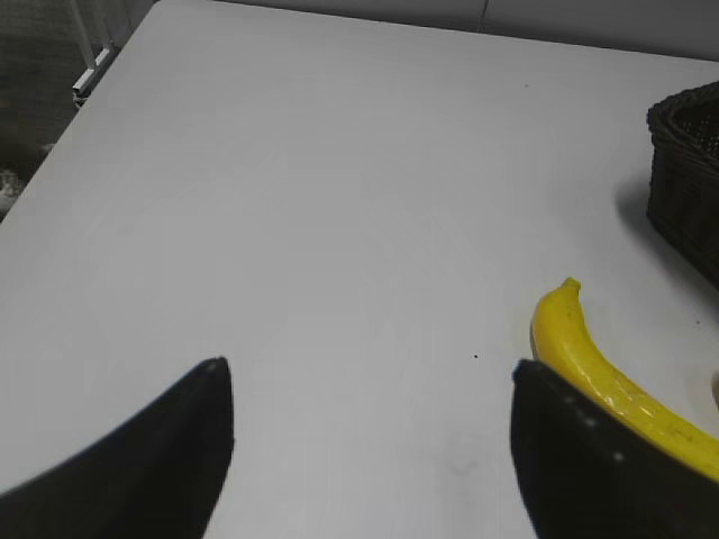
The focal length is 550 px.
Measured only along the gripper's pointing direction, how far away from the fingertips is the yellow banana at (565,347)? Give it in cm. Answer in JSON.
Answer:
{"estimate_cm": 22.4}
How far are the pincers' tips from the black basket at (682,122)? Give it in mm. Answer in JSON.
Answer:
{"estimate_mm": 448}
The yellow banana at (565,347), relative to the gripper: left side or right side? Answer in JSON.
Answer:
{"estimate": "right"}
